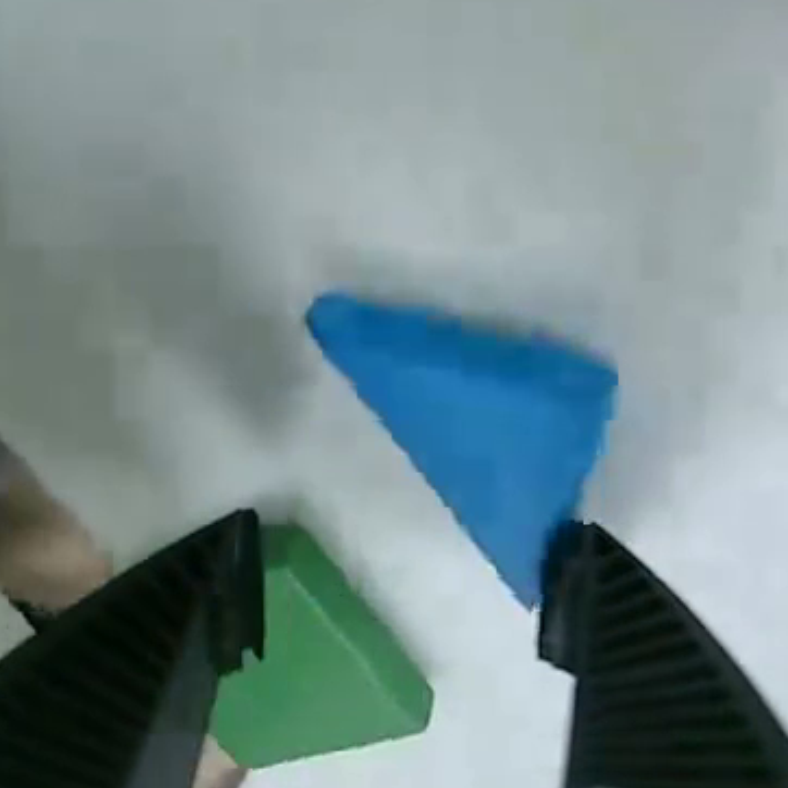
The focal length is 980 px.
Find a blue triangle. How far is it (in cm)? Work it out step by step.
Location: (497, 416)
Endpoints: (414, 462), (562, 344)
Span in pixels = sqrt((562 - 414)^2 + (462 - 344)^2) = 189 px
Physical span ≈ 2.1 cm
Depth = focal length * physical span / span in pixels = 980 * 2.1 / 189 = 10.9 cm
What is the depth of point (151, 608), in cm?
10.4
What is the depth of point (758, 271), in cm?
9.9
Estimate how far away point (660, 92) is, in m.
0.092
